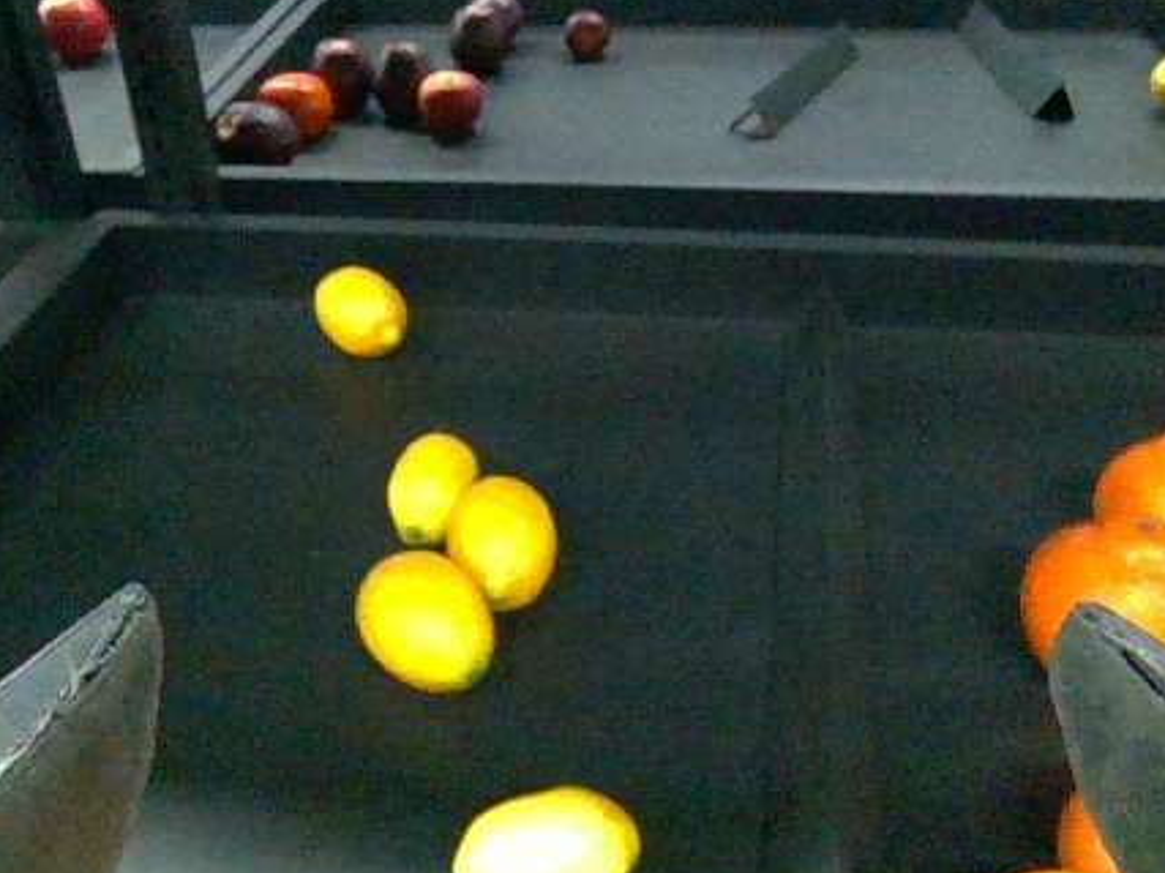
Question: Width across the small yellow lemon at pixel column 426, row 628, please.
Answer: About 8.5 cm

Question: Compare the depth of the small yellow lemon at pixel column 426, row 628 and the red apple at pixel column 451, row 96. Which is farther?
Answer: The red apple

